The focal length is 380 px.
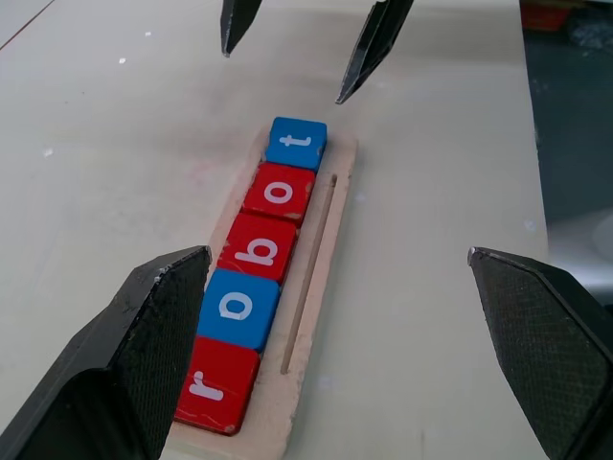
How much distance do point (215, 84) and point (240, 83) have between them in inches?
0.68

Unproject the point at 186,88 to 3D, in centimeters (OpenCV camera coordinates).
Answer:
(-8.0, -9.4, 24.9)

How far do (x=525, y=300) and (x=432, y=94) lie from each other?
201mm

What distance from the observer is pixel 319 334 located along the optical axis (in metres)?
0.160

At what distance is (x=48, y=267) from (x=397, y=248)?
168 mm

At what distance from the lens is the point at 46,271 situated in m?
0.179

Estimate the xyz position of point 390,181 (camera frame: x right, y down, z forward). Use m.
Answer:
(0.045, -0.027, 0.207)

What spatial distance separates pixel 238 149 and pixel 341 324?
0.118 meters

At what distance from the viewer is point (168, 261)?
80mm

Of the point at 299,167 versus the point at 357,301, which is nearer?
the point at 357,301

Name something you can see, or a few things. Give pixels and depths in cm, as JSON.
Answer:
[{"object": "wooden tray", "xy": [316, 279], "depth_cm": 16.9}]

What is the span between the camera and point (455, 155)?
0.708 ft

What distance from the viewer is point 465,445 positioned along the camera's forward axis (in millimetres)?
138

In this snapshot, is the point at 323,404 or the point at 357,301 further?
the point at 357,301

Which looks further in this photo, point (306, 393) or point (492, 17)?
point (492, 17)

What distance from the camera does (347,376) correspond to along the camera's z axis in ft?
0.497

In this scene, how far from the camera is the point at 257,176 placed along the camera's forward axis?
19.5 cm

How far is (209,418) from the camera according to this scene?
0.134 meters
